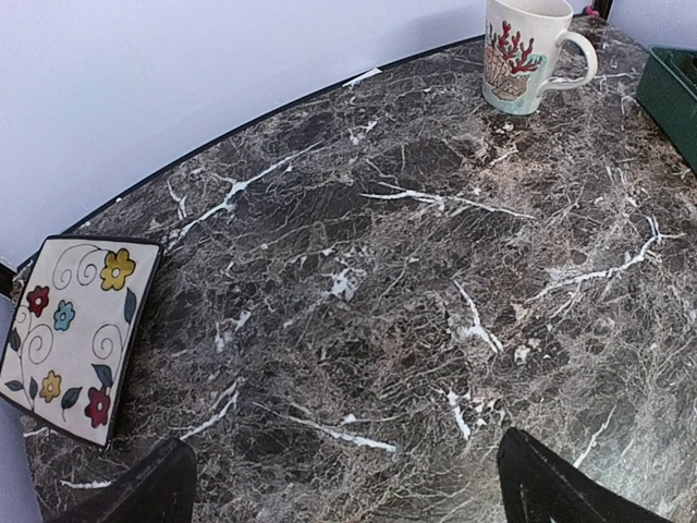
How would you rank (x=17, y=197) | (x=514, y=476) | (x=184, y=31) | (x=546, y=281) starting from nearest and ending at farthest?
1. (x=514, y=476)
2. (x=546, y=281)
3. (x=184, y=31)
4. (x=17, y=197)

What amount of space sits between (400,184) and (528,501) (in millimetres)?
315

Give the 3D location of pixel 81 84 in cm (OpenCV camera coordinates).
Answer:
(-27.6, -19.0, 30.1)

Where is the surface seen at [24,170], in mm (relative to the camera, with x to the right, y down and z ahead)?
(-380, -111, 330)

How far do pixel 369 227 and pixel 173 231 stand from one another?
0.678ft

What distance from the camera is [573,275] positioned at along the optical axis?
29.0cm

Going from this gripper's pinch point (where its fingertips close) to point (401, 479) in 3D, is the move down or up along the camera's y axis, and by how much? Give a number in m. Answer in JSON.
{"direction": "down", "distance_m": 0.104}

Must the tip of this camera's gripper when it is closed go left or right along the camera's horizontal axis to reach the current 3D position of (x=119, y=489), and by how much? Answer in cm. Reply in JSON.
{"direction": "left", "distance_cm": 5.0}

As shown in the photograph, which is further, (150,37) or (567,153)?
(567,153)

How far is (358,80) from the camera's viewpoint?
44.6cm

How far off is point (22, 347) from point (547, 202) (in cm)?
59.5

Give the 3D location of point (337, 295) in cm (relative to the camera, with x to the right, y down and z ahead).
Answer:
(-0.2, 2.8, 31.3)

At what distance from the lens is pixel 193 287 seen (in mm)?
336

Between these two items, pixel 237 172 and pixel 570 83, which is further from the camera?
pixel 237 172

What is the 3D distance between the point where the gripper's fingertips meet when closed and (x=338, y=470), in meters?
0.184

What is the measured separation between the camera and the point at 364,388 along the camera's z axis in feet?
0.900

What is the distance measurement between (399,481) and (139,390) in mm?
236

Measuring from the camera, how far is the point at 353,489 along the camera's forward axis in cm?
23.9

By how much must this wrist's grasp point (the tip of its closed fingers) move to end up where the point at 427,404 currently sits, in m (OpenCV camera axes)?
(0.064, 0.052, 0.169)

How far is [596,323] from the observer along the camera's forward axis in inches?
10.50

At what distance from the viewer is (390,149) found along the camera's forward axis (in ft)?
1.249

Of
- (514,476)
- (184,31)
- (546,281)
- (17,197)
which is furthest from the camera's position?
(17,197)

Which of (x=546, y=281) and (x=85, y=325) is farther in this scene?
(x=85, y=325)

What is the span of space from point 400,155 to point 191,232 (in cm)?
23.2

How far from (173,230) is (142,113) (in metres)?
0.149

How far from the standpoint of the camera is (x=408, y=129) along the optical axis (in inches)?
15.43

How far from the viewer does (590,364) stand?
9.93 inches
